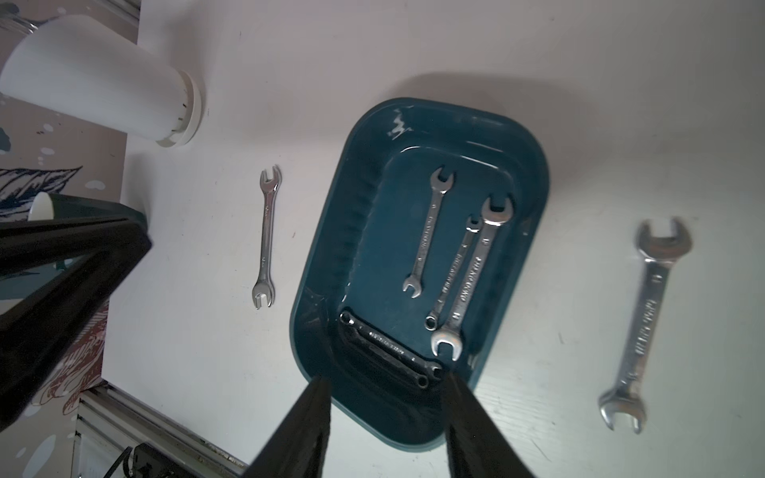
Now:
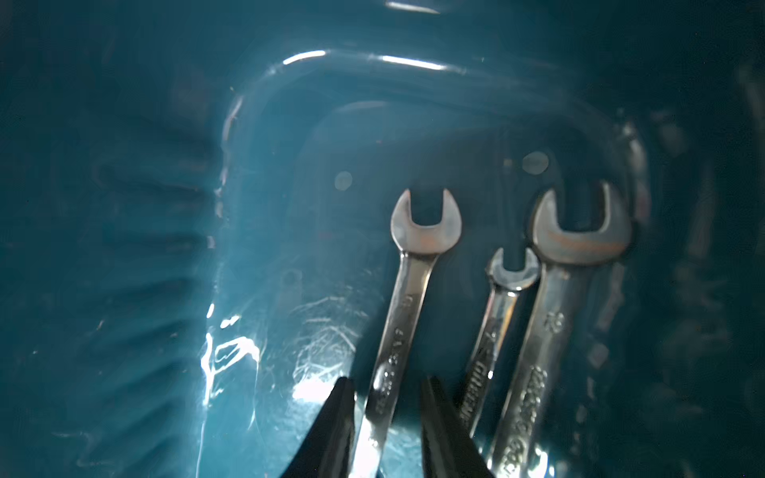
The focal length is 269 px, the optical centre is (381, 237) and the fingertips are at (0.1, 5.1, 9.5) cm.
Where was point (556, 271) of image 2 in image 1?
[488, 224]
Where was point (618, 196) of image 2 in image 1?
[510, 202]
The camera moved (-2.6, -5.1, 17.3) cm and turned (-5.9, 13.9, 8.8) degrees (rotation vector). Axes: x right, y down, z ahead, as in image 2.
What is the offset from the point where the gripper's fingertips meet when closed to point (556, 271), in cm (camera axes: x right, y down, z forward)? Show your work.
In image 1: (488, 224)
Lens distortion: small
With the camera's turn undone = (488, 224) rotated by (5.9, -13.9, -8.8) degrees = (414, 187)
Shift in x = 414 - 556 = -142 px
Pixels from centre = 414 - 381 = 33 px
Depth = (focal length * move right - pixels from centre * move ahead) / shift = (269 * (-2.6) - 33 * 17.3) / (-142) = (-699.4 - 570.9) / (-142) = -1270.3 / (-142) = 8.9 cm
Right of the camera = (x - centre x) * depth / focal length = (556 - 381) * 8.9 / 269 = 5.8 cm
Down from the camera = (y - centre y) * depth / focal length = (271 - 237) * 8.9 / 269 = 1.1 cm
From the fingertips = (right, down, depth) - fingertips = (5.8, 1.1, 8.9) - (0.1, 5.1, 9.5) = (5.7, -4.0, -0.6) cm
Is that point where the fingertips would close? no
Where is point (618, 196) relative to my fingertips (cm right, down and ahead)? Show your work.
In image 1: (510, 202)
Lens distortion: small
With the camera's turn undone = (510, 202) rotated by (5.9, -13.9, -8.8) degrees = (430, 164)
Shift in x = 430 - 618 = -188 px
Pixels from centre = 430 - 381 = 49 px
Depth = (focal length * move right - pixels from centre * move ahead) / shift = (269 * (-2.6) - 49 * 17.3) / (-188) = (-699.4 - 847.7) / (-188) = -1547.1 / (-188) = 8.2 cm
Right of the camera = (x - centre x) * depth / focal length = (618 - 381) * 8.2 / 269 = 7.2 cm
Down from the camera = (y - centre y) * depth / focal length = (196 - 237) * 8.2 / 269 = -1.2 cm
From the fingertips = (right, down, depth) - fingertips = (7.2, -1.2, 8.2) - (0.1, 5.1, 9.5) = (7.1, -6.3, -1.3) cm
Is that point where the fingertips would close? no
